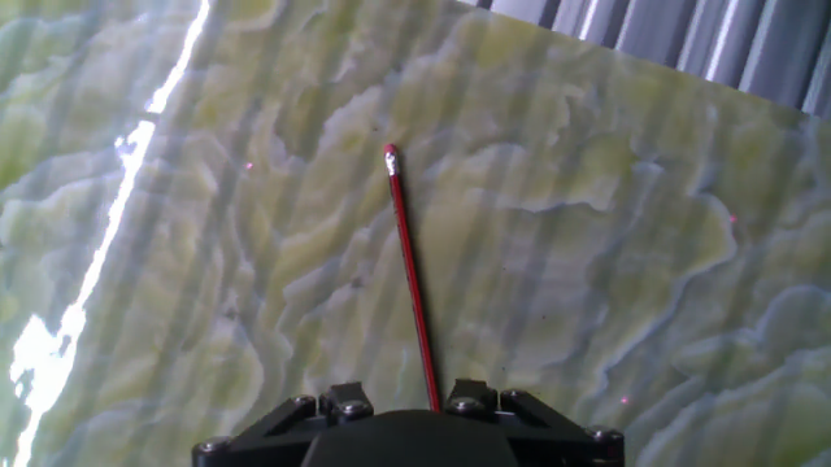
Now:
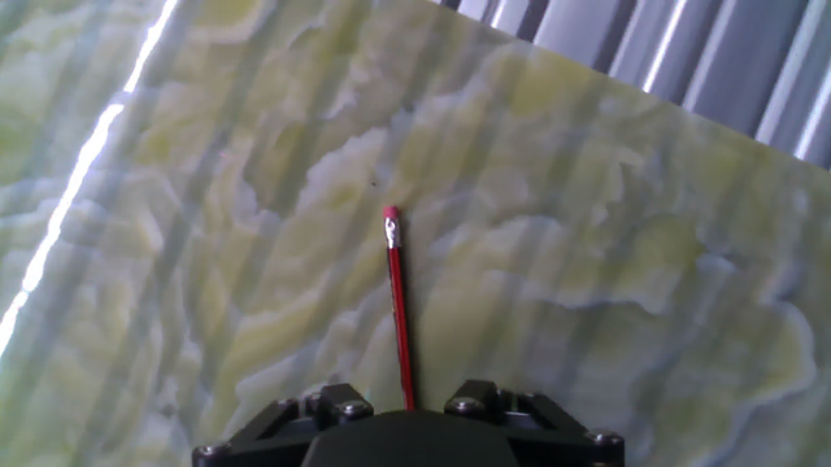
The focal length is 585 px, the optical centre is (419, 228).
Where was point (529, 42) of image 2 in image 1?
[486, 9]
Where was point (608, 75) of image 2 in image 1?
[551, 30]
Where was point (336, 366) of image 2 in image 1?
[357, 271]
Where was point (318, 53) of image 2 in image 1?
[325, 32]
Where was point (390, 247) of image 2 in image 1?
[391, 174]
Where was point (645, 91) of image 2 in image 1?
[582, 39]
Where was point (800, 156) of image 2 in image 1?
[709, 78]
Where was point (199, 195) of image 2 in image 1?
[242, 148]
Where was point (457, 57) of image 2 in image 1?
[432, 25]
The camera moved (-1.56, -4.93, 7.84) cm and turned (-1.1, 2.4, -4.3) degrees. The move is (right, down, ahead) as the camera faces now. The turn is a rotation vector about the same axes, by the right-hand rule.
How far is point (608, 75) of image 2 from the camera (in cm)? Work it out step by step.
Match in image 1: (551, 30)
Lens distortion: small
Corrected for the turn = (551, 30) rotated by (1.1, -2.4, 4.3) degrees = (541, 29)
Shift in x = 541 - 608 = -67 px
Pixels from centre = 541 - 419 = 122 px
Depth = (focal length · move right - pixels from centre · move ahead) / shift = (585 · (-1.56) - 122 · 7.84) / (-67) = (-912.6 - 956.48) / (-67) = -1869.08 / (-67) = 27.9 cm
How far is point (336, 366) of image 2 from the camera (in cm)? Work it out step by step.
Match in image 1: (357, 271)
Lens distortion: small
Corrected for the turn = (357, 271) rotated by (1.1, -2.4, 4.3) degrees = (330, 254)
Shift in y = 254 - 366 = -112 px
Pixels from centre = 254 - 228 = 26 px
Depth = (focal length · move down - pixels from centre · move ahead) / shift = (585 · (-4.93) - 26 · 7.84) / (-112) = (-2884.05 - 203.84) / (-112) = -3087.89 / (-112) = 27.6 cm
